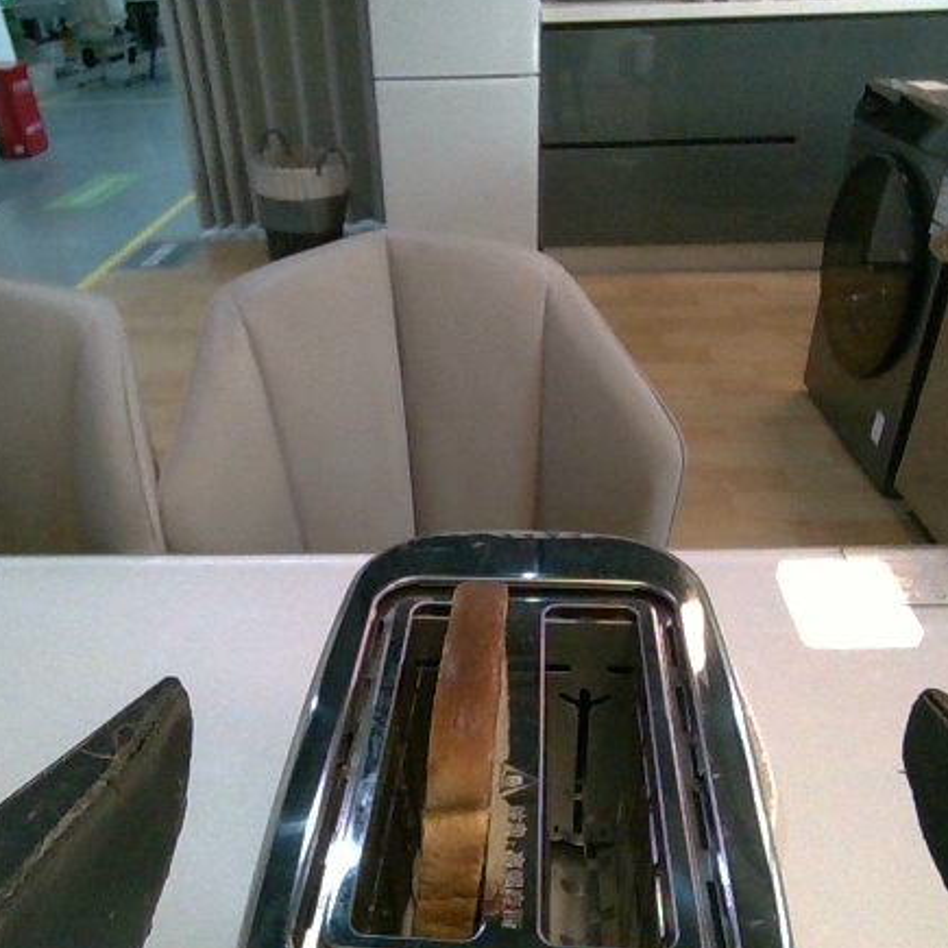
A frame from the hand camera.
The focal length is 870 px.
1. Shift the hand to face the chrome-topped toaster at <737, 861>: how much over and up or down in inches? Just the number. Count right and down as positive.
[+2.7, +5.5]
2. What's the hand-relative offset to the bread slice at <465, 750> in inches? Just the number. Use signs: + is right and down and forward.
[-0.4, +4.3, +4.1]
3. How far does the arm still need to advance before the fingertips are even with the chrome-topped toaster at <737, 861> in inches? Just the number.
3.6
